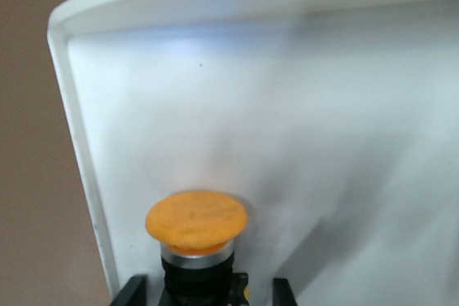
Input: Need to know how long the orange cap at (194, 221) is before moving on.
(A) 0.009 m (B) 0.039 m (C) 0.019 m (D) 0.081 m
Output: (B)
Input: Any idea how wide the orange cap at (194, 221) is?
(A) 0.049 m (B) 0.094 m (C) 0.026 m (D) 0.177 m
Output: (C)
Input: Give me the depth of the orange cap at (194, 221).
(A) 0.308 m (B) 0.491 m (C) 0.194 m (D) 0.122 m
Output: (D)
